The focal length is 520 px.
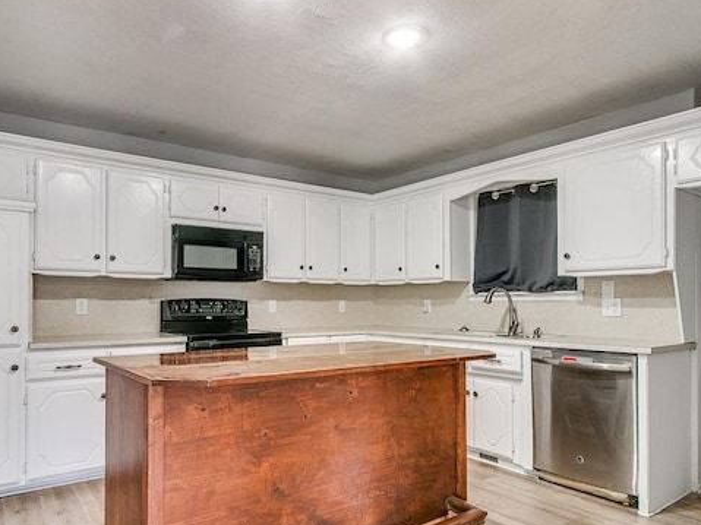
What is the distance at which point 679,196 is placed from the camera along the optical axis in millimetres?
3277

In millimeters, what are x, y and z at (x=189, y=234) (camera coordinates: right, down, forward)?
(-1280, -218, 4109)

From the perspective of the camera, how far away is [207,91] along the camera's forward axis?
3.38m

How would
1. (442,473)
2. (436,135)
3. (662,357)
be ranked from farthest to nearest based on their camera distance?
(436,135)
(662,357)
(442,473)

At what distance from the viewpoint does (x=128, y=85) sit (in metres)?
3.26

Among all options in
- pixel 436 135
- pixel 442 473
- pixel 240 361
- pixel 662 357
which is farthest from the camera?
pixel 436 135

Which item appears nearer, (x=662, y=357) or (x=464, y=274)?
(x=662, y=357)

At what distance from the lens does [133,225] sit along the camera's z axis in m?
3.89

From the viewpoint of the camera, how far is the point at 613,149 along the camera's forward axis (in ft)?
11.5

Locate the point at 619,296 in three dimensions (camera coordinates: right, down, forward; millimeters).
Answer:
(1878, 241, 3761)

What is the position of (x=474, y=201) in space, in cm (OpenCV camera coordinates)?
(111, -54, 478)

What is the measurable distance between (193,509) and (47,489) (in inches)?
79.6

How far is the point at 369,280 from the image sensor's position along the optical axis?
17.5 feet

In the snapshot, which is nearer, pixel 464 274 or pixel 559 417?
pixel 559 417

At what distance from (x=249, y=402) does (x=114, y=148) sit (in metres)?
3.10

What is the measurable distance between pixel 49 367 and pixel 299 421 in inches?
80.1

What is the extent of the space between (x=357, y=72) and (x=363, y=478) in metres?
2.25

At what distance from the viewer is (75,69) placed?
3.02 m

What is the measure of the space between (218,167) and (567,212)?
116 inches

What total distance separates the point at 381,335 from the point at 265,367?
9.97 ft

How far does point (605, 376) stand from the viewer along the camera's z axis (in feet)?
10.4

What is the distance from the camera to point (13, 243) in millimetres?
3093

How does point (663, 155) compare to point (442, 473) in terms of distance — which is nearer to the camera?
point (442, 473)
